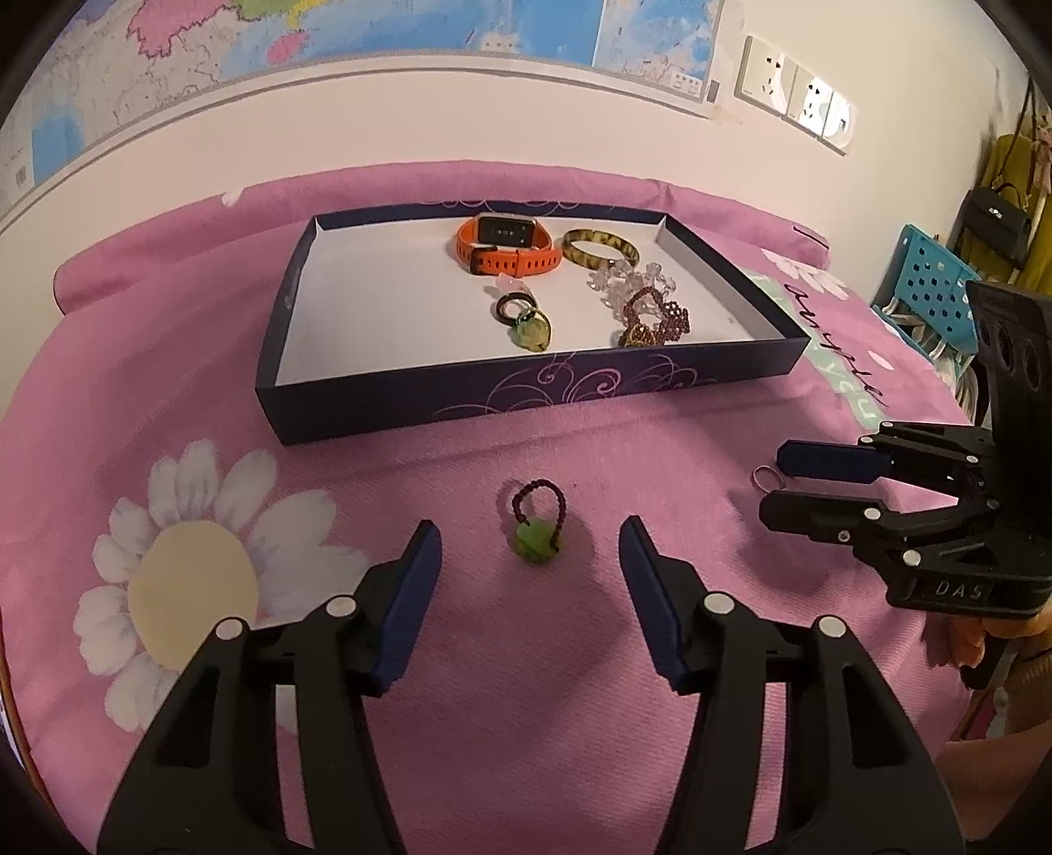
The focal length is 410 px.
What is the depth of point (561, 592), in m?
0.12
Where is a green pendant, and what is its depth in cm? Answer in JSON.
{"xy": [534, 533], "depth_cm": 13.0}
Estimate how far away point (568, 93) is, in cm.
28.4
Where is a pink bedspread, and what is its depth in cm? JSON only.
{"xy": [531, 729], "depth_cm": 9.3}
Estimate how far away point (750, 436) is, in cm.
18.5
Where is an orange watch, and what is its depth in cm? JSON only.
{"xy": [509, 239], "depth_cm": 27.2}
